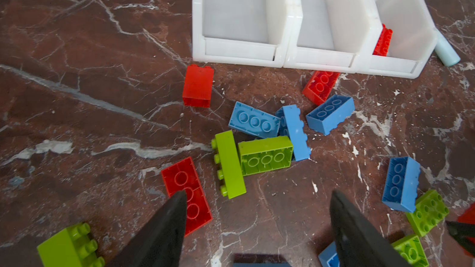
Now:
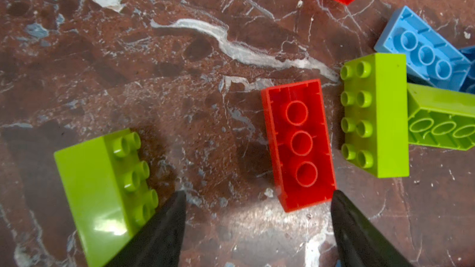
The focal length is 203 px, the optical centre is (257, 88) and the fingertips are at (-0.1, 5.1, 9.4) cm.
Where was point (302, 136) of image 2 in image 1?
[187, 190]
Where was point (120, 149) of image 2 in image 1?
[77, 233]
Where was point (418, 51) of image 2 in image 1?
[250, 121]
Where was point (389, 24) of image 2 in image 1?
[232, 112]
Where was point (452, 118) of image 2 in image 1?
[265, 153]
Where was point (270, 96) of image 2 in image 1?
[163, 174]
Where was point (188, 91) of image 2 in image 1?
[119, 186]
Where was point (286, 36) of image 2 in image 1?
[176, 135]
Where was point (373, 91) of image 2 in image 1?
[218, 154]
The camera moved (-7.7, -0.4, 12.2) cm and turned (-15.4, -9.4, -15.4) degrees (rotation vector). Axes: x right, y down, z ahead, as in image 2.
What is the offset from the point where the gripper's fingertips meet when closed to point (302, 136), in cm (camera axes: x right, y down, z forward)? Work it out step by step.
In image 1: (187, 190)
Lens distortion: small
Without the rotation = (187, 190) rotated by (15.4, 9.4, 15.4) degrees = (212, 111)
Parallax in x = 212 − 302 = -90 px
Pixels from centre = 212 − 257 = -45 px
Depth = (focal length × move right − pixels from centre × move ahead) ÷ parallax = (203 × (-7.7) − (-45) × 12.2) ÷ (-90) = (-1563.1 − (-549)) ÷ (-90) = -1014.1 ÷ (-90) = 11.3 cm
Right of the camera ≈ 2.5 cm
Down from the camera ≈ 2.5 cm
Offset = (right, down, depth) − fingertips = (2.5, 2.5, 11.3) − (-0.1, 5.1, 9.4) = (2.6, -2.6, 1.9) cm
Between the fingers? no
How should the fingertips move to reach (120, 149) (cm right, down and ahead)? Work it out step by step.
In image 1: (77, 233)
Lens distortion: small, but non-square pixels can throw off triangulation
Depth by eye ≈ 9.4 cm
Right of the camera = (x − centre x) × depth ÷ focal length = (120 − 257) × 9.4 ÷ 203 = -6.3 cm
Down from the camera = (y − centre y) × depth ÷ focal length = (149 − 88) × 9.4 ÷ 203 = 2.8 cm
Offset = (right, down, depth) − fingertips = (-6.3, 2.8, 9.4) − (-0.1, 5.1, 9.4) = (-6.2, -2.3, 0.0) cm
Between the fingers? no
